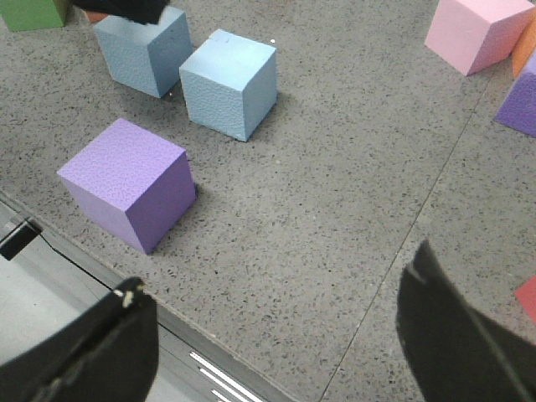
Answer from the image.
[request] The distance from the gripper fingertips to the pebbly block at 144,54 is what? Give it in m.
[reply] ~0.306 metres
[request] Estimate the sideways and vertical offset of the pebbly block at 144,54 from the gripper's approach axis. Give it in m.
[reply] left 0.110 metres, up 0.055 metres
